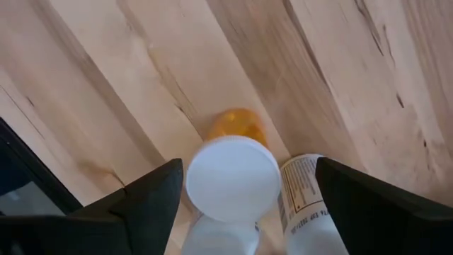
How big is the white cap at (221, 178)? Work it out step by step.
Physical size ≈ 4.2 cm
Opposite edges: (186, 177), (280, 180)
Apparent size = √((280 − 186)² + (180 − 177)²) = 94 px
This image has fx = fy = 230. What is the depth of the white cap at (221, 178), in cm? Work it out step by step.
Depth = focal length × physical size ÷ apparent size = 230 × 4.2 ÷ 94 = 10.3 cm
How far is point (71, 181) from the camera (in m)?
0.195
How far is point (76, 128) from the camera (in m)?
0.175
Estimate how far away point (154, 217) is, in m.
0.075
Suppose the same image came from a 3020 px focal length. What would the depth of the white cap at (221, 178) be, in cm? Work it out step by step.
Depth = focal length × physical size ÷ apparent size = 3020 × 4.2 ÷ 94 = 134.9 cm
